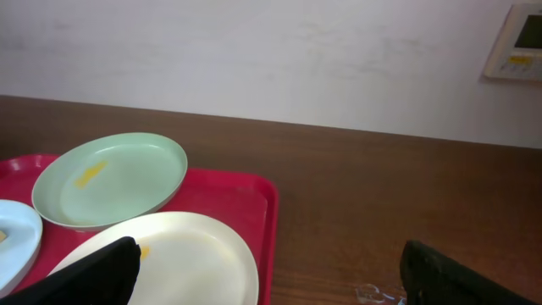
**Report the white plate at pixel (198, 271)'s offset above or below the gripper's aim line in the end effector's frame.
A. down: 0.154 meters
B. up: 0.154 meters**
A. down: 0.154 meters

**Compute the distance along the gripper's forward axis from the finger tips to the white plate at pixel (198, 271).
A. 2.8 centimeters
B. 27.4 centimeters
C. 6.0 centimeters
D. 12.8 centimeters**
D. 12.8 centimeters

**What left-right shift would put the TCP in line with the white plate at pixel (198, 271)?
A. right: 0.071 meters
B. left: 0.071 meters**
B. left: 0.071 meters

